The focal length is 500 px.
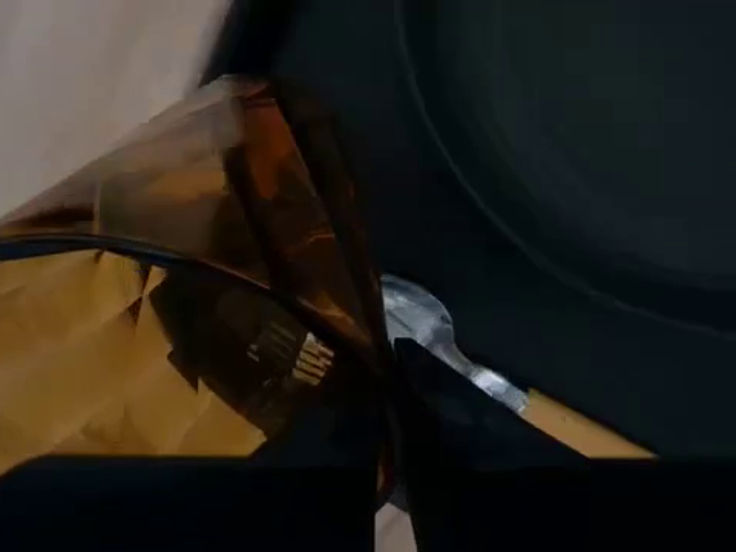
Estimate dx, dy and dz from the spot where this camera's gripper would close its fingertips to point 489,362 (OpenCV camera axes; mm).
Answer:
(48, 19, 114)

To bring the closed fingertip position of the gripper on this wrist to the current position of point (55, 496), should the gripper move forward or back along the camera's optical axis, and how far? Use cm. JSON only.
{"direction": "back", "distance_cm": 7.6}

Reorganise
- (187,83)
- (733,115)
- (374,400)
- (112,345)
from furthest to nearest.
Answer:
1. (187,83)
2. (733,115)
3. (112,345)
4. (374,400)

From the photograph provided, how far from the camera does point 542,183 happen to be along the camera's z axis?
0.206 meters

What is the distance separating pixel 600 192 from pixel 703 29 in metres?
0.070

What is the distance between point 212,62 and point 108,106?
0.064 m

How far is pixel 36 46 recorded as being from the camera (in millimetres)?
248

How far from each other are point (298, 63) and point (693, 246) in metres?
0.183

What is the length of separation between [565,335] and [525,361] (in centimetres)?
2.0

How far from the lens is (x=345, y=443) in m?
0.061

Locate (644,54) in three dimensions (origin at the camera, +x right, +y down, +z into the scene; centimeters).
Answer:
(10.8, -8.7, 19.8)

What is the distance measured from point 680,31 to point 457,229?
0.369ft

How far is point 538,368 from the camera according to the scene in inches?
8.69

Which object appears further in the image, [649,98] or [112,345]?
[649,98]

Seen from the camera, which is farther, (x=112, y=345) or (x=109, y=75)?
(x=109, y=75)

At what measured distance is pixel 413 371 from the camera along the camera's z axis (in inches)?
3.44

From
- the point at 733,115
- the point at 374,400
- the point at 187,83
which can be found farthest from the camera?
the point at 187,83

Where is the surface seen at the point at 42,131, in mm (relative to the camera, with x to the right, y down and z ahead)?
(-171, -76, 252)

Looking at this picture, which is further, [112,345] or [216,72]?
[216,72]

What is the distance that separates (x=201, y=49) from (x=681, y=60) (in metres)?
0.206

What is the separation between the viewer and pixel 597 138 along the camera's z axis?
0.203m

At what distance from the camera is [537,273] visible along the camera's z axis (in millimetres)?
213

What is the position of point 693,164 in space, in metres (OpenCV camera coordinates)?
(0.128, -0.044, 0.198)

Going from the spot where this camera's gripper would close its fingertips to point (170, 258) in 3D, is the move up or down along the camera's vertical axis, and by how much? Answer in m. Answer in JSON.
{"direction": "up", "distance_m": 0.023}

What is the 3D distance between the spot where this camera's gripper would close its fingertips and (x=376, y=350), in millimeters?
15

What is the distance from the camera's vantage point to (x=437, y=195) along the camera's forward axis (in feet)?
0.715

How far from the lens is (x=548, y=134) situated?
8.08 inches
